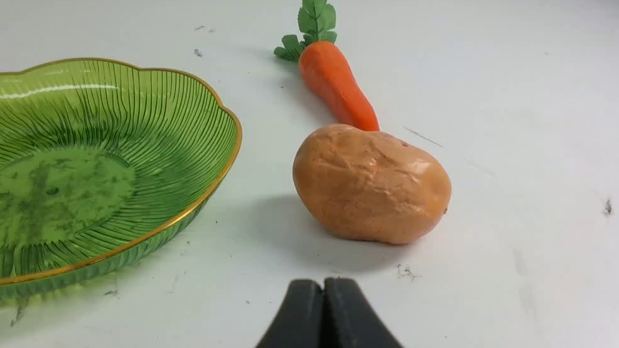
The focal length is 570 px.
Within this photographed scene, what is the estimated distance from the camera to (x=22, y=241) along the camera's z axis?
0.349m

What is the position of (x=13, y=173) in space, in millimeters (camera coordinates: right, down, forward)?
(-209, 0, 405)

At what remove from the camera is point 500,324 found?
30.6 centimetres

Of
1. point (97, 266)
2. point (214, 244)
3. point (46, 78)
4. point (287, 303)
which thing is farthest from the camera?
point (46, 78)

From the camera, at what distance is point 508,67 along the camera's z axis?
55.8cm

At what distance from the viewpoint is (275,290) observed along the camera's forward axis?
0.322 m

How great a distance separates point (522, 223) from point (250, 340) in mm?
192

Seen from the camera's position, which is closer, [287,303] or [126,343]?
[287,303]

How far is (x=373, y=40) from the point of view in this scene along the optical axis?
0.609 meters

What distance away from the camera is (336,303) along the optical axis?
10.2 cm

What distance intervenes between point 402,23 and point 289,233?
369 mm

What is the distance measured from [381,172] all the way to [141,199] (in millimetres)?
167

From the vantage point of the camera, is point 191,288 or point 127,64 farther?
point 127,64

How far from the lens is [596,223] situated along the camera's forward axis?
0.374 meters

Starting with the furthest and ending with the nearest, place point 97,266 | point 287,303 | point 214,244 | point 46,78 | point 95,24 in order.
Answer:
1. point 95,24
2. point 46,78
3. point 214,244
4. point 97,266
5. point 287,303

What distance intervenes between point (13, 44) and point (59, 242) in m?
0.337

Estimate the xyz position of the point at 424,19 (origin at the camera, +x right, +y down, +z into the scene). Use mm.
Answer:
(131, -176, 655)

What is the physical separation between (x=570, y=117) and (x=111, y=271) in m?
0.378

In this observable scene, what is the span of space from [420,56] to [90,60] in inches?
12.23

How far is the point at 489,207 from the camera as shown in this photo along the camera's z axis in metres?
0.386

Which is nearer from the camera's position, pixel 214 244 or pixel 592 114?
pixel 214 244

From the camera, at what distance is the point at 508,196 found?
0.396 metres

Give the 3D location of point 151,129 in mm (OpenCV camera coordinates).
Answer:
(-122, -35, 441)
